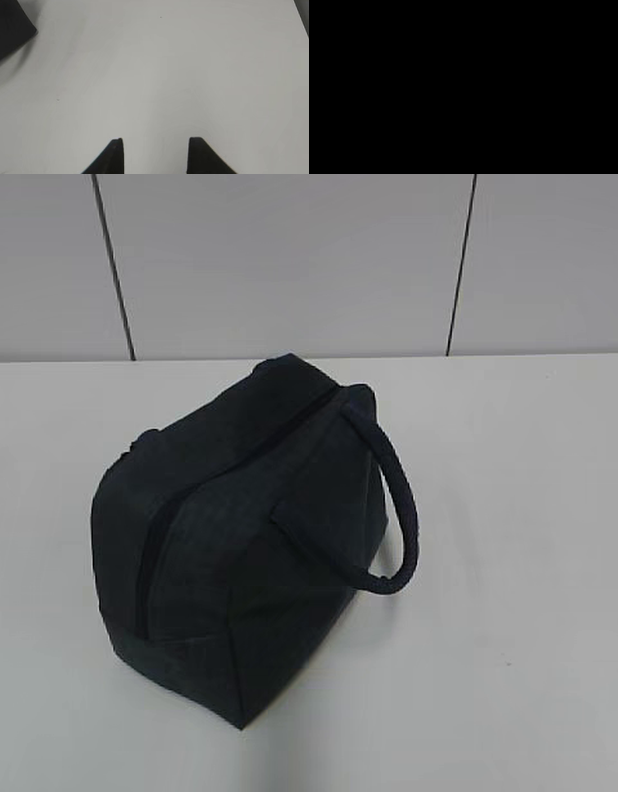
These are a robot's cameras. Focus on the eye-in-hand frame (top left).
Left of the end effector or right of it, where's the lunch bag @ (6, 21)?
left
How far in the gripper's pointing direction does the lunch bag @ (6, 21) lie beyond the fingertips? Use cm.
32.8
